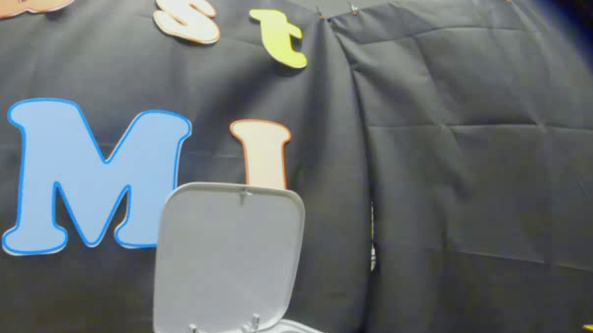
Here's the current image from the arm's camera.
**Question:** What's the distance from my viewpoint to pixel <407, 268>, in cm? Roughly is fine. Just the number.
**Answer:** 89

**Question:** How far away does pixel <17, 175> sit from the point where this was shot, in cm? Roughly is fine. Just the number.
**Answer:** 40

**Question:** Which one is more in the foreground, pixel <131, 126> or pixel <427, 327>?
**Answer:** pixel <131, 126>

